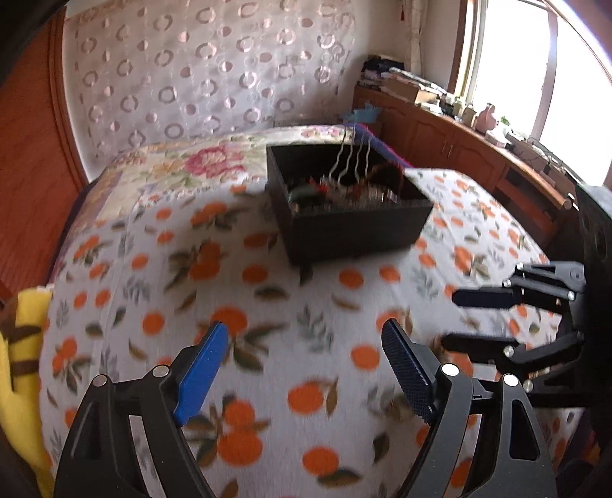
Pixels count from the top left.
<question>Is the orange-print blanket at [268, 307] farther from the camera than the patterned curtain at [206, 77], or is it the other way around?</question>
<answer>the patterned curtain</answer>
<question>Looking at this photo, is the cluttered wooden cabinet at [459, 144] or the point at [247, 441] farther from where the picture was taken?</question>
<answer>the cluttered wooden cabinet at [459, 144]</answer>
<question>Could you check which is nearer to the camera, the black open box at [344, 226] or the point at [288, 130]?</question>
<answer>the black open box at [344, 226]</answer>
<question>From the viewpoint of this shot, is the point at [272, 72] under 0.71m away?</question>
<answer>nope</answer>
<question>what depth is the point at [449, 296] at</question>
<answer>0.184m</answer>
